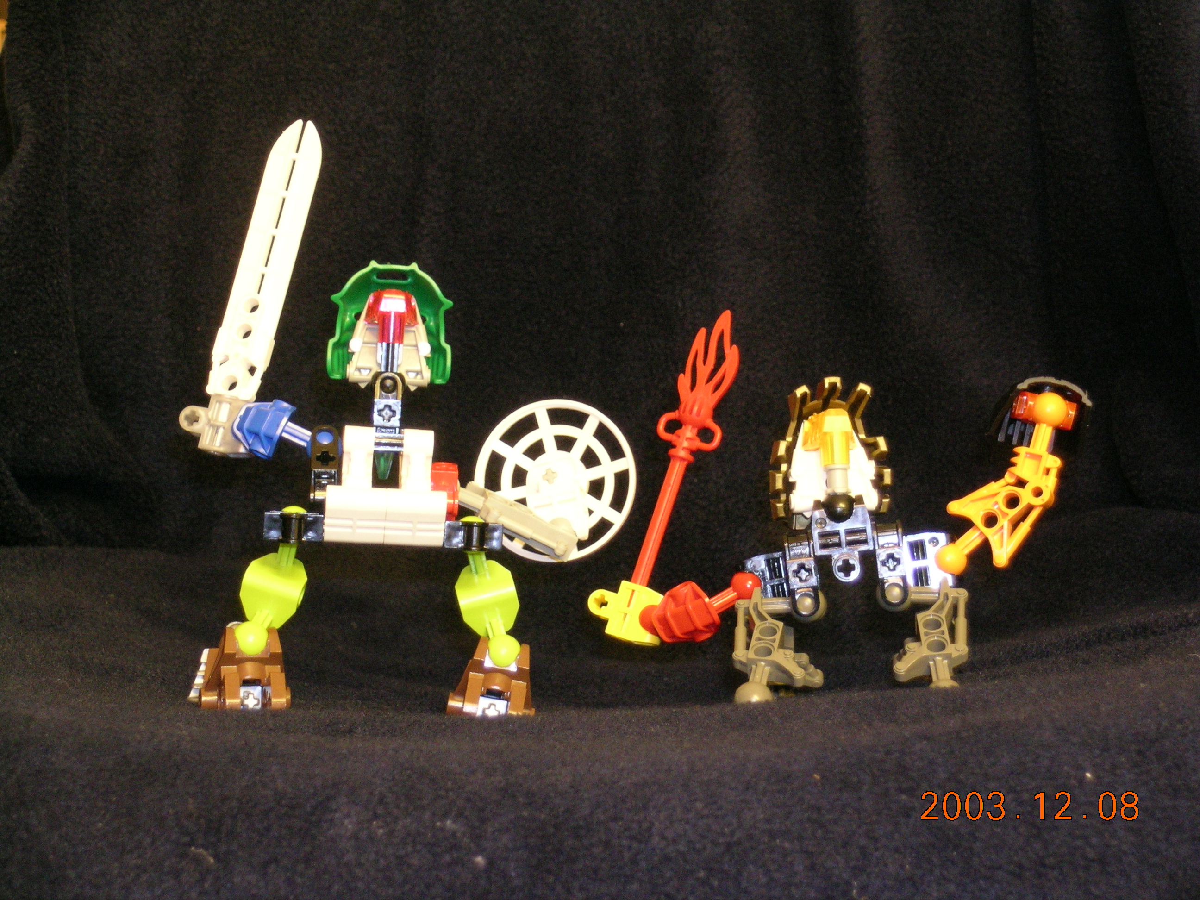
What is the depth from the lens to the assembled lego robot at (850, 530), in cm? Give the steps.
Opposite edges: (639, 630), (1083, 394)
Physical size parallel to the image plane ~ 14.2 cm
Size in pixels = sqrt((1083 - 639)**2 + (630 - 394)**2) = 503 px
Focal length ~ 2780 px
Depth = focal length * physical size / size in pixels = 2780 * 14.2 / 503 = 78.5 cm
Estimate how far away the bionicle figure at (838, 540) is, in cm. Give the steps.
Opposite edges: (640, 630), (1084, 396)
Physical size parallel to the image plane ~ 14.2 cm
Size in pixels = sqrt((1084 - 640)**2 + (630 - 396)**2) = 502 px
Depth = focal length * physical size / size in pixels = 2780 * 14.2 / 502 = 78.6 cm
